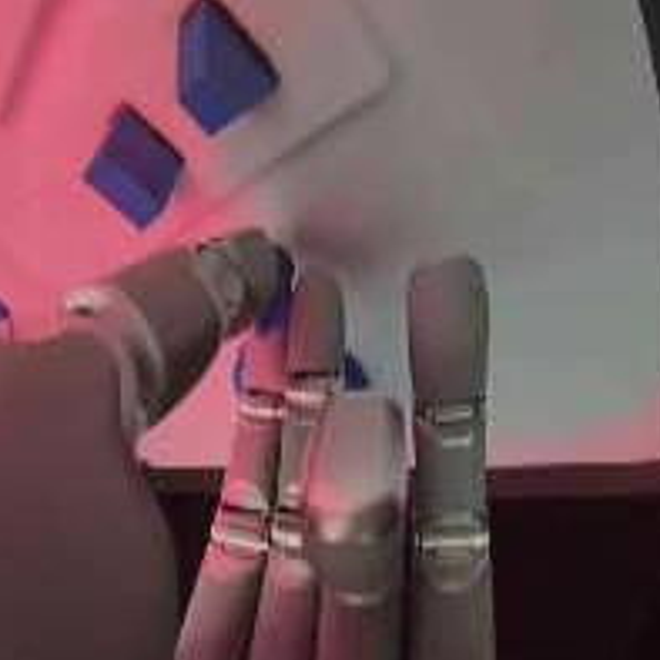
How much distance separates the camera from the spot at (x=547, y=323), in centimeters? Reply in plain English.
The range from the camera to the spot at (x=547, y=323) is 15.1 centimeters.
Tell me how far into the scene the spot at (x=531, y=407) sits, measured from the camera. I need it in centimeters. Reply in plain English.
The camera is separated from the spot at (x=531, y=407) by 18.5 centimeters.
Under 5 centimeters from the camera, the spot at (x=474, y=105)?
no
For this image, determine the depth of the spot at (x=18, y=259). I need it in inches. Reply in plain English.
The spot at (x=18, y=259) sits 7.2 inches from the camera.
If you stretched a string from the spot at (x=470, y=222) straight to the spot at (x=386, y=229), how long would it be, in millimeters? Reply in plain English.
The 3D distance between the spot at (x=470, y=222) and the spot at (x=386, y=229) comes to 24 millimeters.
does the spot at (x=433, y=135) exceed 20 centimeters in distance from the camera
no
